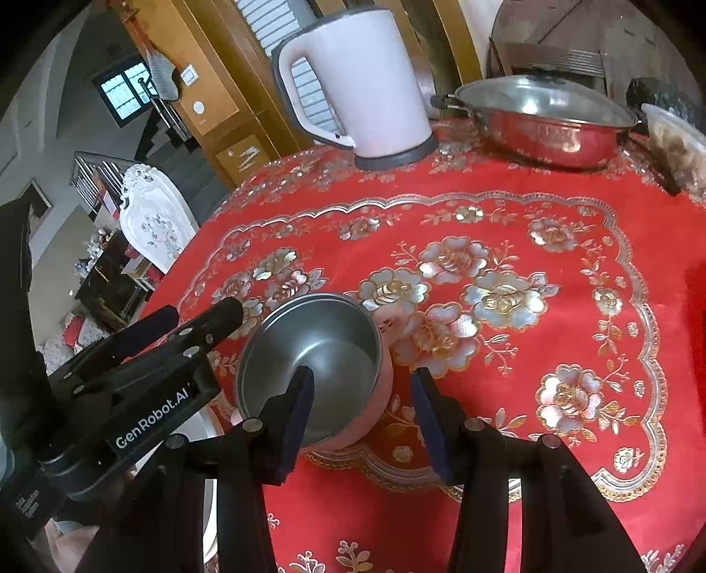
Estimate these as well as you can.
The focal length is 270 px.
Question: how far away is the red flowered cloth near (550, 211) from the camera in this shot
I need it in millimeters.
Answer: The camera is 206 millimeters from the red flowered cloth near (550, 211).

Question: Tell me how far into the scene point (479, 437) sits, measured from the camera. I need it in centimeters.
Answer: I'd estimate 7.0 centimeters.

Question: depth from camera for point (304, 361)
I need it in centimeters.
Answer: The camera is 20.0 centimeters from point (304, 361).

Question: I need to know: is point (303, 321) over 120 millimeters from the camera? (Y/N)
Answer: Y

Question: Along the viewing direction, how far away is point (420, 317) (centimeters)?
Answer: Somewhere near 19.5 centimeters.

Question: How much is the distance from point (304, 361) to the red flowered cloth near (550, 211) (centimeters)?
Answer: Close to 26.4 centimeters.

